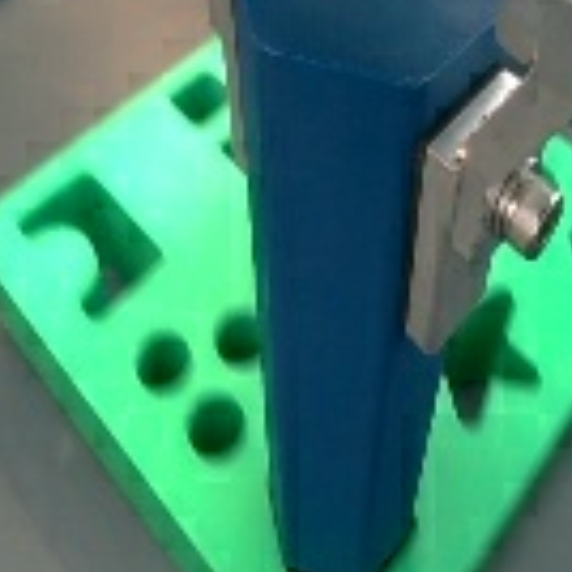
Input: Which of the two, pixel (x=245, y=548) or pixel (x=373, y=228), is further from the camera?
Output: pixel (x=245, y=548)
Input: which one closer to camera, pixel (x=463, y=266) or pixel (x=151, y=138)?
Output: pixel (x=463, y=266)
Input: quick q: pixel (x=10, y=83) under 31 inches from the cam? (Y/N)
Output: Y
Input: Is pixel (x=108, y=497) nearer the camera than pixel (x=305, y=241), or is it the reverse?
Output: pixel (x=305, y=241)
